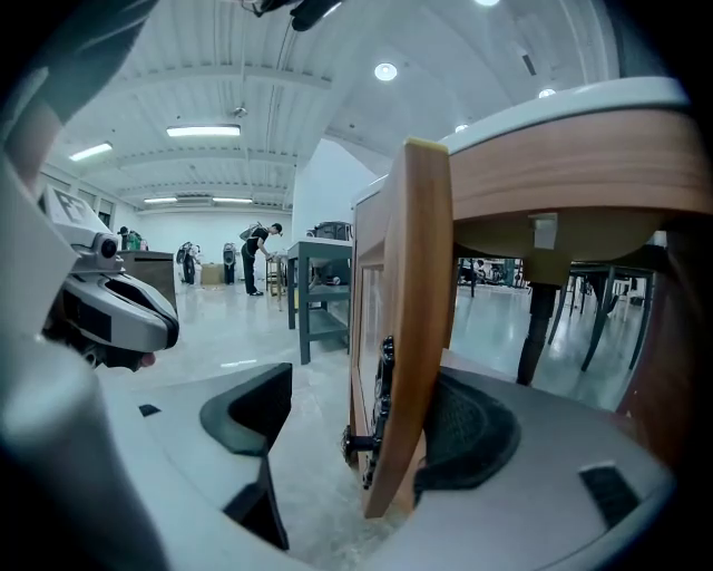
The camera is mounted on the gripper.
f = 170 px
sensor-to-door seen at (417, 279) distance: 0.058m.
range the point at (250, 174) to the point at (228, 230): 1.933m.
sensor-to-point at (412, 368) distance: 0.061m.
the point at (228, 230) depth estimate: 4.333m.
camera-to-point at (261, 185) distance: 4.083m.
